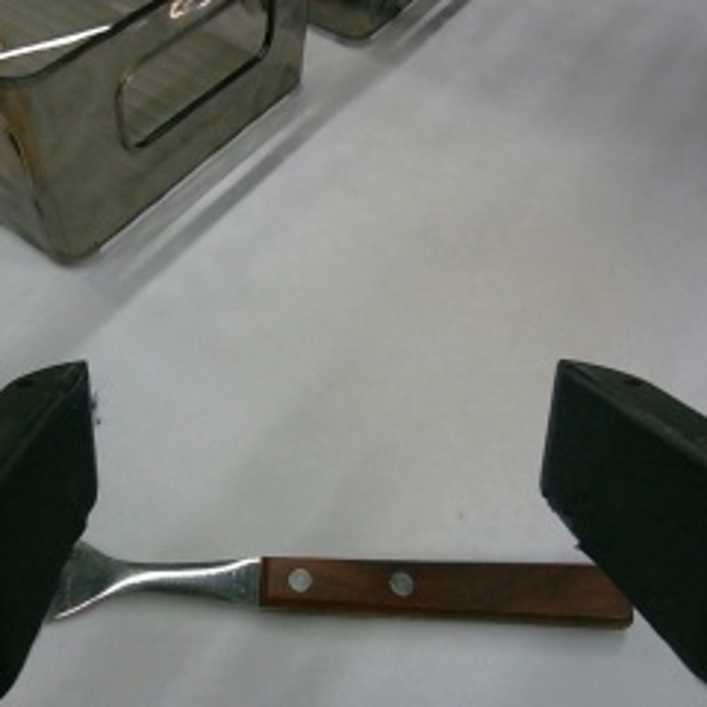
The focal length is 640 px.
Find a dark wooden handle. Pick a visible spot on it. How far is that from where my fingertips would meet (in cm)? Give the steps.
Where the fingertips would meet: at (328, 390), depth ~ 11.2 cm
Dark wooden handle: at (564, 596), depth ~ 16.5 cm
Ahead = object depth - fingertip depth = 16.5 - 11.2 = 5.3 cm
Right of the fingertips ~ 6.7 cm
Down from the fingertips ~ 5.7 cm
Distance = sqrt(ahead**2 + right**2 + down**2) = sqrt(5.3**2 + 6.7**2 + 5.7**2) = 10.3 cm
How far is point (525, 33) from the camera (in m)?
0.33
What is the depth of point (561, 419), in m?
0.09
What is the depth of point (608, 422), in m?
0.08
